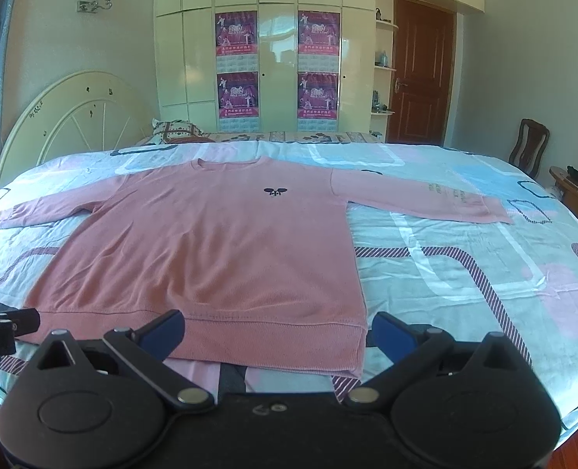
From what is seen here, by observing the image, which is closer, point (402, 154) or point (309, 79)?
point (402, 154)

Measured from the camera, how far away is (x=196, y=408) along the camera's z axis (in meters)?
0.050

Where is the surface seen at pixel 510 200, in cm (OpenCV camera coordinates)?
(55.5, -9.1, 56.3)

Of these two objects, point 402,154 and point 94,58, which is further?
point 94,58

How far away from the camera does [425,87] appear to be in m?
2.896

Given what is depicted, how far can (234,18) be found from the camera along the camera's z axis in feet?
6.807

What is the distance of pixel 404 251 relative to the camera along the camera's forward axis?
408 millimetres

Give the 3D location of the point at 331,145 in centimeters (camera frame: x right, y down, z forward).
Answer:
(12.9, -27.1, 84.3)

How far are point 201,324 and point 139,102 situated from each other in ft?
7.817

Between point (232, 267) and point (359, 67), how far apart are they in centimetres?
274.2

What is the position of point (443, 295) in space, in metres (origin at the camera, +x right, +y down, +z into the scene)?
(0.200, 0.077, 0.330)

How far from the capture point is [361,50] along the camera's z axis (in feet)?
7.589

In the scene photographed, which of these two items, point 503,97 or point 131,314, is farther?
point 503,97

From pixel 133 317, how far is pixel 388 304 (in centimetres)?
29.7

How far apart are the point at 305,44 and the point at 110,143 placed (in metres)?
1.889

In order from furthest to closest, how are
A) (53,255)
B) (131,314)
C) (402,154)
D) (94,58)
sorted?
(94,58) > (402,154) > (53,255) > (131,314)

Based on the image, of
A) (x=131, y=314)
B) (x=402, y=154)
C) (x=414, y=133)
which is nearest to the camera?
(x=131, y=314)

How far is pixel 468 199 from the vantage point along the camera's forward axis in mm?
559

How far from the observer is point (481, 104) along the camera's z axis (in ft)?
8.190

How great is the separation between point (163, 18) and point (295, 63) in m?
1.372

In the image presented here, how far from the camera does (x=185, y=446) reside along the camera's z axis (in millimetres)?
39

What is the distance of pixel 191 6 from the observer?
1949mm

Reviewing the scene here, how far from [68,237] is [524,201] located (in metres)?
1.024
